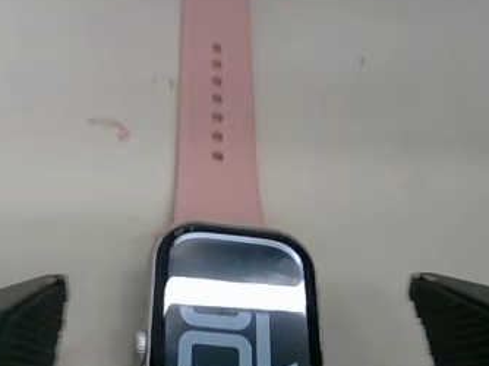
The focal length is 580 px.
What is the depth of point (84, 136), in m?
0.146
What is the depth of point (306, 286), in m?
0.116
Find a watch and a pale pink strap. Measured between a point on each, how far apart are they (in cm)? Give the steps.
Watch: pixel (229, 346), depth ≈ 10.7 cm
Pale pink strap: pixel (215, 180), depth ≈ 14.1 cm
Difference in the image plane ≈ 3.4 cm
Depth difference = 14.1 − 10.7 = 3.4 cm
Distance = √(difference in the image plane² + depth difference²) = √(3.4² + 3.4²) = 4.8 cm
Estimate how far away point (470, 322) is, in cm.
8.0
